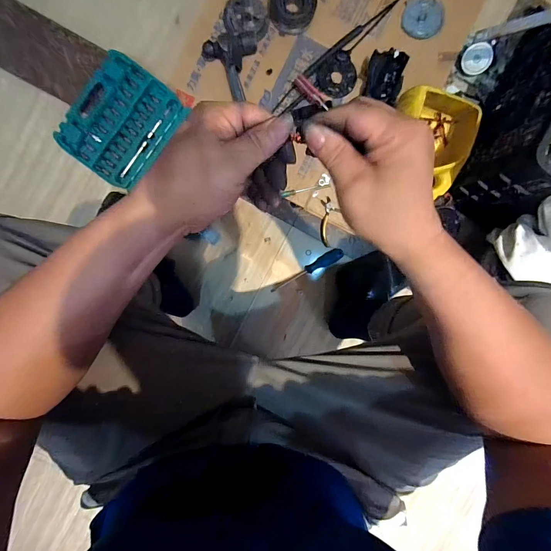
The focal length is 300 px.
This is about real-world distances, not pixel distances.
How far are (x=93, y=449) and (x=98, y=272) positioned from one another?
0.782 ft

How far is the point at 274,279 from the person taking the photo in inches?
29.31

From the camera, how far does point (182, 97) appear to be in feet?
2.280

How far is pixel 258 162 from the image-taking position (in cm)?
21.4

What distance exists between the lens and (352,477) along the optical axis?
1.202 feet

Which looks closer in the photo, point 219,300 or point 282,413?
point 282,413

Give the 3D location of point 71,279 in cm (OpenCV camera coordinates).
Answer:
(-14.6, 0.3, 21.2)

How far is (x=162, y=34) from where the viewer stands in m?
0.696

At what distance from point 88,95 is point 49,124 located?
115 mm

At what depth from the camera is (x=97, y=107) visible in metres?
0.695

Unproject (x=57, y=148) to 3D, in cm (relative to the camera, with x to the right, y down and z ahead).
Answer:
(-51.1, -29.8, 69.5)

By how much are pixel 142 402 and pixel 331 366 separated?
0.235 m

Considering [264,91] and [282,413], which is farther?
[264,91]

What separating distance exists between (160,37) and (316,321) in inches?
30.65

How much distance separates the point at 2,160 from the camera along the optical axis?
70.0 centimetres

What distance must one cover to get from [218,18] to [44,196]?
58.7 centimetres

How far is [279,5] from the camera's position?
688 millimetres

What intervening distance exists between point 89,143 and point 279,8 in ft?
1.788

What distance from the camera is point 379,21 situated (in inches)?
28.43

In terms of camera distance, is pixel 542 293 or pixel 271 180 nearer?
pixel 271 180

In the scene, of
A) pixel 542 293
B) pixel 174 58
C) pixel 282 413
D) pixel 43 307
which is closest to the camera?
pixel 43 307

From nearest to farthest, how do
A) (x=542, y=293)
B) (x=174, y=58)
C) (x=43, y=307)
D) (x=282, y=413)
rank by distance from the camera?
(x=43, y=307)
(x=542, y=293)
(x=282, y=413)
(x=174, y=58)

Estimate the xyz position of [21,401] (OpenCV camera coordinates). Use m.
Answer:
(-0.191, 0.095, 0.223)
